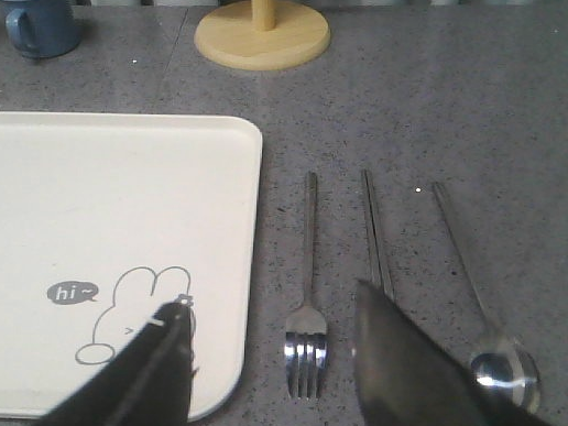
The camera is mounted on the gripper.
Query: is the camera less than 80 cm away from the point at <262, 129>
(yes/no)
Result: Yes.
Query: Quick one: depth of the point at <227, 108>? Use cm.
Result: The depth is 49.4 cm.
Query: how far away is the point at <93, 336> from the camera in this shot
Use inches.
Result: About 12.6 in from the camera.
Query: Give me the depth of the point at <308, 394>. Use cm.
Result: Roughly 29.6 cm from the viewpoint.
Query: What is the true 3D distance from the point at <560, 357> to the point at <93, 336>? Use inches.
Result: Straight line: 10.5 in.
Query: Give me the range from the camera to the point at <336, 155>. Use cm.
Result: The depth is 44.4 cm.
